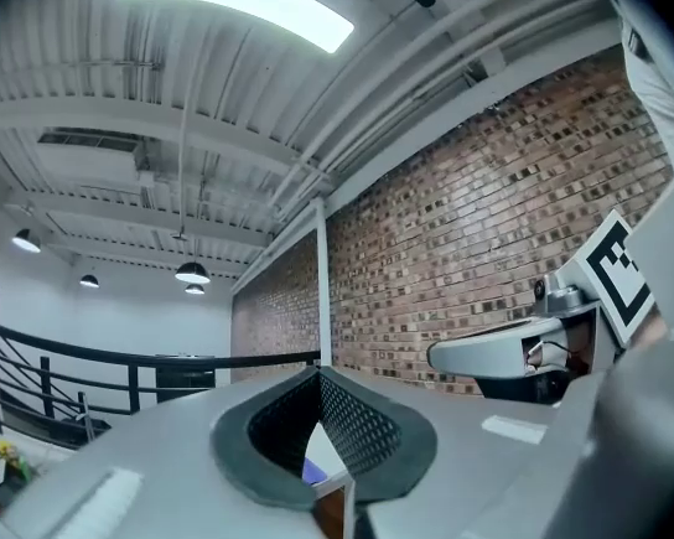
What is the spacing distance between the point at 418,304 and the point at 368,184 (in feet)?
3.786

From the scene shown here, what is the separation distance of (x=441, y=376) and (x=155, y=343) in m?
6.426

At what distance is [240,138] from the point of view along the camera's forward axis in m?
1.406

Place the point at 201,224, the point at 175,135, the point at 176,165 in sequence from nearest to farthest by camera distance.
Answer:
the point at 175,135 < the point at 176,165 < the point at 201,224

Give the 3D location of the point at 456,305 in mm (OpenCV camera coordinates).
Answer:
(674, 195, 960)

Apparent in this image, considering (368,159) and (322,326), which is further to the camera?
(368,159)

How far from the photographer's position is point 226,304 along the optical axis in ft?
17.245

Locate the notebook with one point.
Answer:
[309, 468]

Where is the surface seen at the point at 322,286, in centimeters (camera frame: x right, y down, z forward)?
(-12.7, 15.6, 167.2)

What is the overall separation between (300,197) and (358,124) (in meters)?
0.998

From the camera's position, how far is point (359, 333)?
1462mm

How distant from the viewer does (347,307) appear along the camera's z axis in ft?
5.329

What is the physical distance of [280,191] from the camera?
188.1cm

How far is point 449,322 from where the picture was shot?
973mm

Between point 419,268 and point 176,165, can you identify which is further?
point 176,165

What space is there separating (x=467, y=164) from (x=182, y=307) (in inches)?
256.89

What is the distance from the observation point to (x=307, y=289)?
7.165 ft

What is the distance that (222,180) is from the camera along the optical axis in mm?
2034
